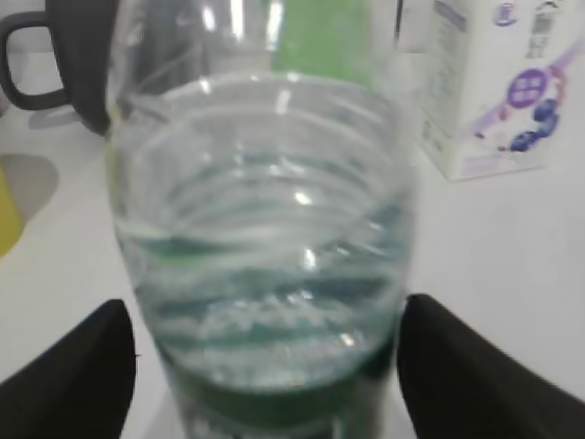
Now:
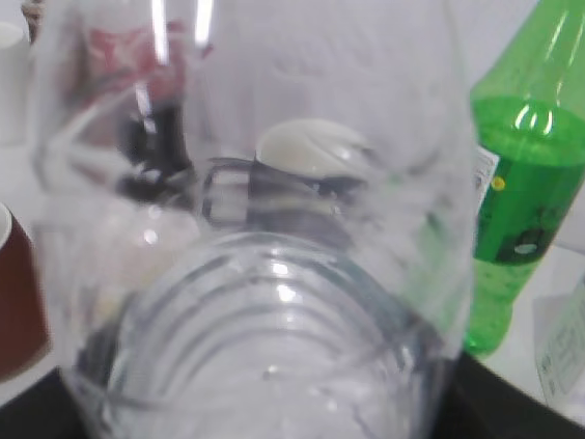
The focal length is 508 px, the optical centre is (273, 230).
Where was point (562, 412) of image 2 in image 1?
[454, 164]
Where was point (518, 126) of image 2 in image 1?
out of view
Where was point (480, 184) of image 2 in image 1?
out of view
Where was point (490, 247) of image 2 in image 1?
out of view
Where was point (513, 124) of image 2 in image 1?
out of view
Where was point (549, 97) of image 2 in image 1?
out of view
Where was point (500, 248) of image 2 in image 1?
out of view
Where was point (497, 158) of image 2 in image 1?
out of view
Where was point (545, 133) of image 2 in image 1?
out of view
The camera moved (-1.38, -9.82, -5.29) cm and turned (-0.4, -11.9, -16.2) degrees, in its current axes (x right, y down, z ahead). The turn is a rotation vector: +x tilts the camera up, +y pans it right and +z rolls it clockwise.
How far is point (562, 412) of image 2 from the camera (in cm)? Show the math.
Match in image 1: (454, 164)
Lens distortion: small
Without the rotation = (454, 164) rotated by (0.4, 11.9, 16.2) degrees = (597, 228)
Disparity in y = 228 − 412 = -184 px
Pixels from centre = 228 − 230 = -2 px
Depth = (focal length × move down − pixels from centre × move ahead) ÷ disparity = (508 × (-9.82) − (-2) × (-5.29)) ÷ (-184) = (-4988.56 − 10.58) ÷ (-184) = -4999.14 ÷ (-184) = 27.2 cm
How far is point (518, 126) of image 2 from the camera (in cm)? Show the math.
Match in image 1: out of view, so can't triangulate
Depth by eye ≈ 22.6 cm
